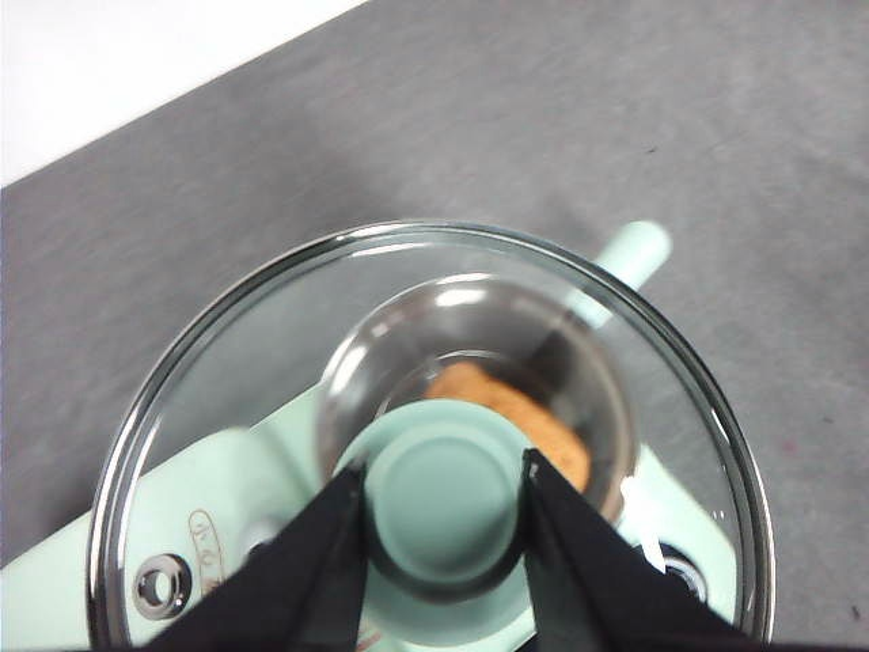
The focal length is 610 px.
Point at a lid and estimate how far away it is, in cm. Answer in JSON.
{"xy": [234, 431], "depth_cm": 34.9}
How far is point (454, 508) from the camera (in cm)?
10.4
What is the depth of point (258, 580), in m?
0.08
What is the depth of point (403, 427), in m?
0.11
